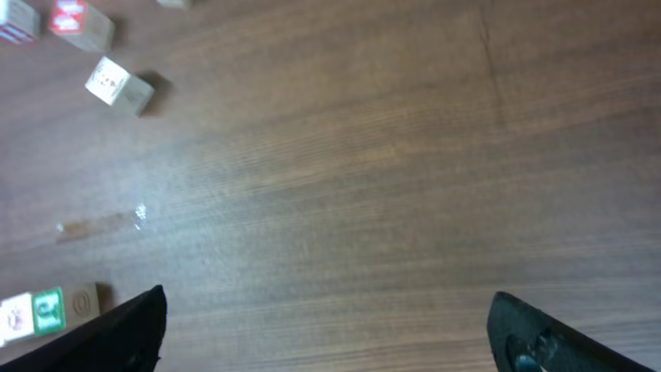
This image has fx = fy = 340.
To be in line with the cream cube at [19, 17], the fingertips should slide 29.9 cm left.
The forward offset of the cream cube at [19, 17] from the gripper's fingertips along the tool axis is 28.5 cm.
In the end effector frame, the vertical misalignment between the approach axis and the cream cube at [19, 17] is 8.5 cm up.
